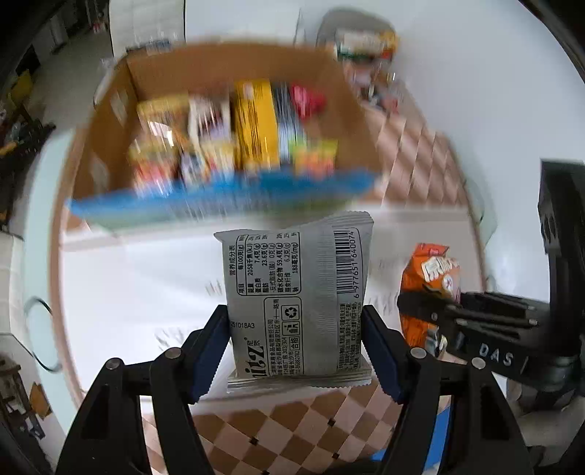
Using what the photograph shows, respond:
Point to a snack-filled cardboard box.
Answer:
[110, 146]

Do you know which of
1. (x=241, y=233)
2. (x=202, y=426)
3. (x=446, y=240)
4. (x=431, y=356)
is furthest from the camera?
(x=446, y=240)

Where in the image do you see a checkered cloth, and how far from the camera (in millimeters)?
[293, 431], 253 millimeters

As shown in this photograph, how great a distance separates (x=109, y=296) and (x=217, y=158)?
24.0 cm

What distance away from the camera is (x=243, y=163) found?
274 millimetres

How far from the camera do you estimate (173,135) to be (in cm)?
25.4

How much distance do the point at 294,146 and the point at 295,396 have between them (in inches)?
13.88

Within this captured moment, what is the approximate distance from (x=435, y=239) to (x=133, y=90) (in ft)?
1.98

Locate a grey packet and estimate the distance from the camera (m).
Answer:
[296, 292], 0.103 m

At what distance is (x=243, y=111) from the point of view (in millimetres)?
277

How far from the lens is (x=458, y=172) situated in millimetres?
472

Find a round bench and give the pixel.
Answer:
(44, 205)

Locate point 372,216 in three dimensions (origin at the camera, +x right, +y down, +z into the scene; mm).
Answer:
(126, -50, 351)

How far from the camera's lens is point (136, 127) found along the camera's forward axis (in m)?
0.26

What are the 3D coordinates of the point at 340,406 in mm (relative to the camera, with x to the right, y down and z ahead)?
(70, 242, 278)

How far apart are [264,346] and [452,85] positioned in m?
0.95

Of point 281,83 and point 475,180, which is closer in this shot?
point 281,83

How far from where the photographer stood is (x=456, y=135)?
1.863 ft

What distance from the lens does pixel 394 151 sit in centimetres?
39.9

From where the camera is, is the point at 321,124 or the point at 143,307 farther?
the point at 321,124

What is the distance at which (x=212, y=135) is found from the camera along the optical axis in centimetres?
26.5
